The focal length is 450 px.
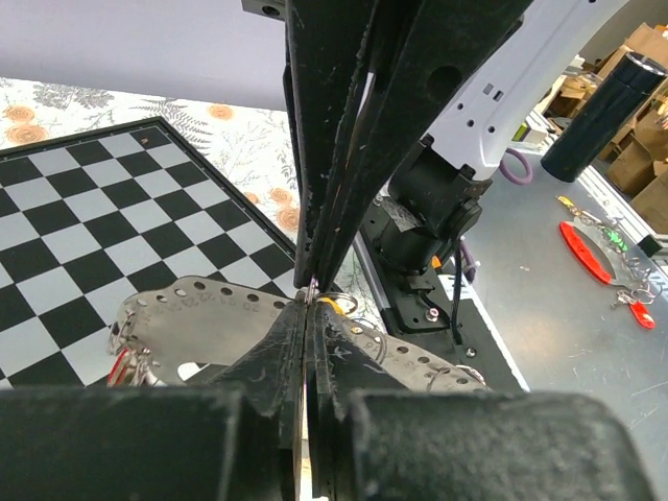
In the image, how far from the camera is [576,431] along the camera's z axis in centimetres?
3.2

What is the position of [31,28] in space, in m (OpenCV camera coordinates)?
(-0.363, -0.266, 0.523)

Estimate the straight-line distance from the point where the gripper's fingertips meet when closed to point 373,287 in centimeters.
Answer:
34.2

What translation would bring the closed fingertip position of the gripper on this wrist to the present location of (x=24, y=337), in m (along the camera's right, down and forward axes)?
(-0.215, 0.042, 0.163)

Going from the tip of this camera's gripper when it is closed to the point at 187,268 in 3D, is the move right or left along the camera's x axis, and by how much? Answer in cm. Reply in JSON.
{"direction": "left", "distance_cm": 12.5}

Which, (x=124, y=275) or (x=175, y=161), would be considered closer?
(x=124, y=275)

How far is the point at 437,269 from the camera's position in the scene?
0.531 m

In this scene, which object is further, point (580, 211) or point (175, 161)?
point (580, 211)

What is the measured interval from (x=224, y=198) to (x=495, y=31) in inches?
16.34

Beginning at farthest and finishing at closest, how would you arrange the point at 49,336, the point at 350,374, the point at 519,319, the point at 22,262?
the point at 519,319 → the point at 22,262 → the point at 49,336 → the point at 350,374

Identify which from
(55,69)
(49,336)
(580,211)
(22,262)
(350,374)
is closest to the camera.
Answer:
(350,374)

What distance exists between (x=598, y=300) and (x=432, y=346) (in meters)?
0.290

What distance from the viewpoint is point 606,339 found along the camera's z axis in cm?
54.8

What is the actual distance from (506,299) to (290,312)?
469 millimetres

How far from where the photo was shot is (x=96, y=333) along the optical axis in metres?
0.331

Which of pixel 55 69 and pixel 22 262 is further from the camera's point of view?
pixel 55 69

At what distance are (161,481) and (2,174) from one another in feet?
1.590

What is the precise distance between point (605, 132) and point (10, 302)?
0.830 m

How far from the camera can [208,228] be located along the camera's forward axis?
1.441 feet

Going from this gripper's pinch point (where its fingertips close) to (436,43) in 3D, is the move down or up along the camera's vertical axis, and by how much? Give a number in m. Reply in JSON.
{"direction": "up", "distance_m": 0.063}

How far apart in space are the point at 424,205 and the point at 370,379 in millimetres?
357

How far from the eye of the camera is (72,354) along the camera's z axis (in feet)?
1.033

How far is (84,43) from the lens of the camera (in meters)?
0.551

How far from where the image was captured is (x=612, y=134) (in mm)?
742

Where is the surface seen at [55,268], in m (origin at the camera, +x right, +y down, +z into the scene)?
(-0.227, 0.015, 0.356)

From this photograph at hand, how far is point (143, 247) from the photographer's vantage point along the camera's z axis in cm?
39.8

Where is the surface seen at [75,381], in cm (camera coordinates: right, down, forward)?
(-18.0, 9.1, 30.3)
